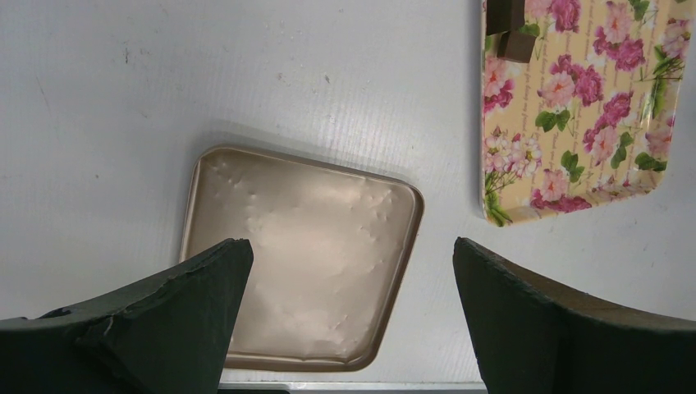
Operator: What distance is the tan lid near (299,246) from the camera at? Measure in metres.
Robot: 0.295 m
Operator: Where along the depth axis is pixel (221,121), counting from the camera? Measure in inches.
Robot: 10.0 in
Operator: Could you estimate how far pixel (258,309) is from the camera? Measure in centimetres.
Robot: 30.1 cm
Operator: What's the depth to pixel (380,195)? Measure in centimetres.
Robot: 30.1 cm
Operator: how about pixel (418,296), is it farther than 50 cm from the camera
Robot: nope
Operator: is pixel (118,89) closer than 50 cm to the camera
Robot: yep
